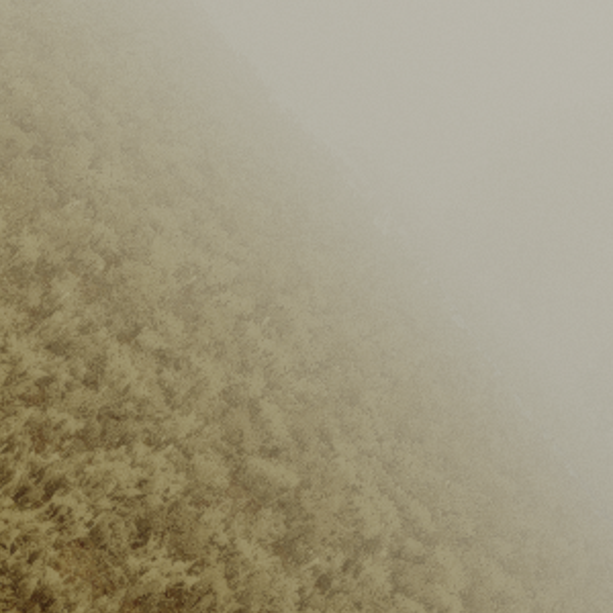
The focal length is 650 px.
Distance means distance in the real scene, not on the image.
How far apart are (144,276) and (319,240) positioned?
12349 mm

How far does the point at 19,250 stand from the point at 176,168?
632 centimetres

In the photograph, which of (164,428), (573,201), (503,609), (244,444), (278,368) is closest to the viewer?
(164,428)

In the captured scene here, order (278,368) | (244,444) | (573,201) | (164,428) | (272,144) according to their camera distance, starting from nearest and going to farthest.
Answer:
1. (164,428)
2. (244,444)
3. (278,368)
4. (272,144)
5. (573,201)

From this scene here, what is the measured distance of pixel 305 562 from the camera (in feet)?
25.2

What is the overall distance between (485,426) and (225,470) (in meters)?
13.5

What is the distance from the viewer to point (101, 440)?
21.9ft

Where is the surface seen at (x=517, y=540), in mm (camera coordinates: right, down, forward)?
(4883, 5375, 14546)

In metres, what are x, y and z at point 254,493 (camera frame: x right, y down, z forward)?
(-0.61, 2.32, 8.03)

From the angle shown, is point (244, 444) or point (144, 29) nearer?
point (244, 444)

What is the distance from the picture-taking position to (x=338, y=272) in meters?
17.1

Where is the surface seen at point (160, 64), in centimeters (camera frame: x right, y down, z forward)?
(-377, -634, 1768)

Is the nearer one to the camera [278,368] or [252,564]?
[252,564]

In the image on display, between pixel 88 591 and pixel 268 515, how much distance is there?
299 cm

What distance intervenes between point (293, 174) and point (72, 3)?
827 cm

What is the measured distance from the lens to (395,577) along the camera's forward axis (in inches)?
349

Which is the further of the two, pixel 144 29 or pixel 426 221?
pixel 426 221

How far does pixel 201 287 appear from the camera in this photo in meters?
10.8

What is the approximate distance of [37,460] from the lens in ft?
18.1

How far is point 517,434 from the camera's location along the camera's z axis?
74.5ft

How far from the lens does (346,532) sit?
8.10 meters
